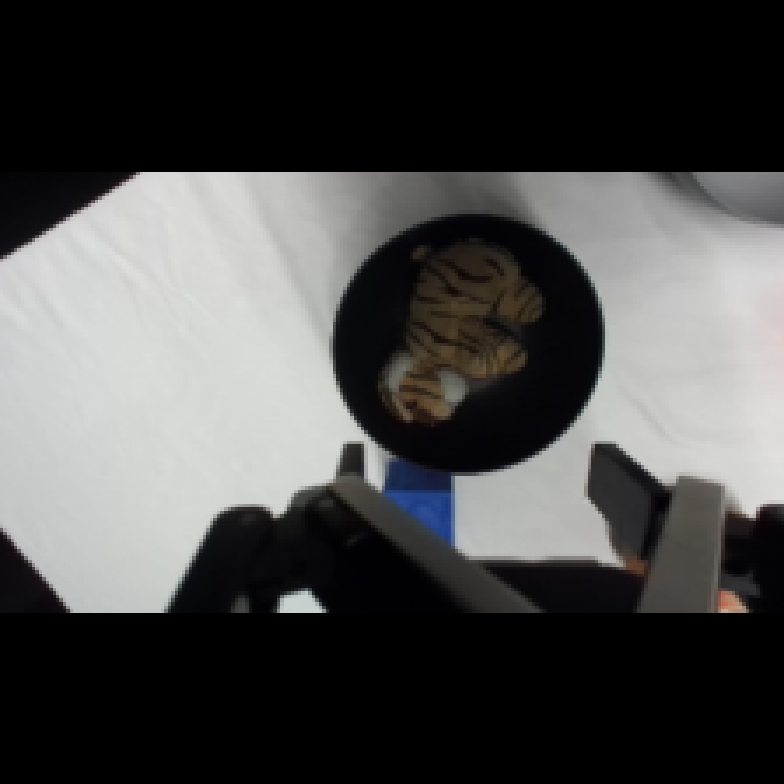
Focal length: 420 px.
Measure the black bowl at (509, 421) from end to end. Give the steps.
Actual size ≈ 17.2 cm
Edge pixels: (348, 404), (589, 283)
Size in pixels = √((589 - 348)² + (404 - 283)²) = 270 px
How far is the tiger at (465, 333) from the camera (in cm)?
28.4
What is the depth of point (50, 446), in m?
0.400
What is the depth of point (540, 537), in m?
0.384
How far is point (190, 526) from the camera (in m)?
0.416
